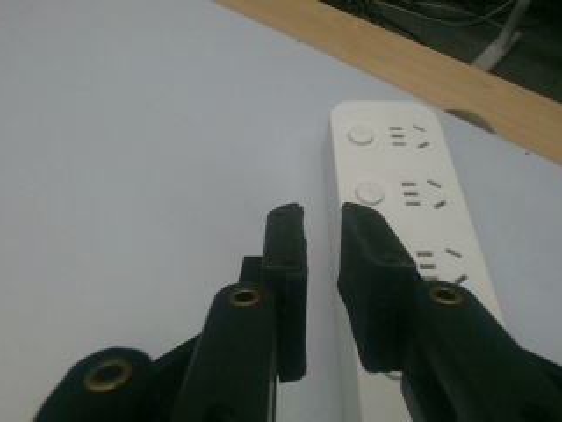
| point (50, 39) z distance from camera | 32.2 cm. |
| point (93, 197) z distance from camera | 23.3 cm. |
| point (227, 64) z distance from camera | 30.6 cm. |
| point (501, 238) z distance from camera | 22.6 cm. |
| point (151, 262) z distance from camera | 21.0 cm. |
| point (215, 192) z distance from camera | 23.7 cm. |
